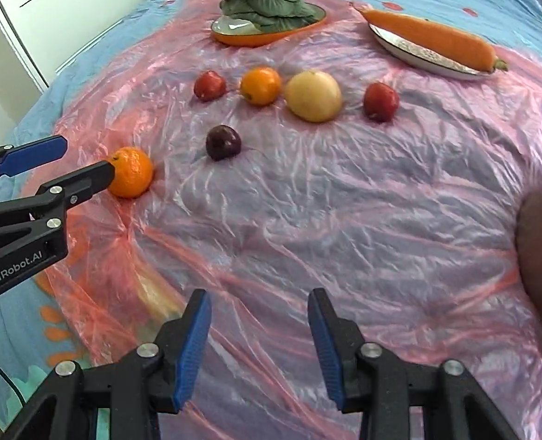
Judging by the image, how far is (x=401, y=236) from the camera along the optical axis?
6.91 inches

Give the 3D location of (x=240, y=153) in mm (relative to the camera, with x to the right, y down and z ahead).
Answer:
(-24, -55, 228)

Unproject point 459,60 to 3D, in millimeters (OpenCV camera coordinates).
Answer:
(242, -202, 262)

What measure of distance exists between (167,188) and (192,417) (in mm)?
170

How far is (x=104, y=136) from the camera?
0.816ft

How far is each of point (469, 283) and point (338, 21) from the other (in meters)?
0.36

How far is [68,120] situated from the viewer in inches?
11.28

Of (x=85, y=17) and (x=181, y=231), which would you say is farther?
(x=85, y=17)

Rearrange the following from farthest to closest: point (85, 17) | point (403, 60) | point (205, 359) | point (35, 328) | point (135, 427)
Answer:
point (85, 17), point (403, 60), point (35, 328), point (205, 359), point (135, 427)

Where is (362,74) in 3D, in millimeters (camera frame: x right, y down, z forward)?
(98, -154, 264)

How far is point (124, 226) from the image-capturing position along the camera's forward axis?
0.672ft

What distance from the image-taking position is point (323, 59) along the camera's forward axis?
0.926 feet

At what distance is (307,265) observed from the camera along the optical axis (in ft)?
0.57

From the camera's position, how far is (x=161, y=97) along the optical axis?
28.0 centimetres

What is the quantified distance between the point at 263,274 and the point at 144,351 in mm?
108

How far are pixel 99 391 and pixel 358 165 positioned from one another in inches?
8.15

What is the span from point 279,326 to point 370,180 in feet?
0.39

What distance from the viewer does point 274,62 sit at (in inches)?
11.27

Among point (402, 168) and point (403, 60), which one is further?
point (403, 60)

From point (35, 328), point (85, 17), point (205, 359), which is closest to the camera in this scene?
point (205, 359)

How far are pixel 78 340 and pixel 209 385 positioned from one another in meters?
0.11

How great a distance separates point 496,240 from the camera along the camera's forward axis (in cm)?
16.5

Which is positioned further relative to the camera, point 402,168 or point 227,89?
point 227,89
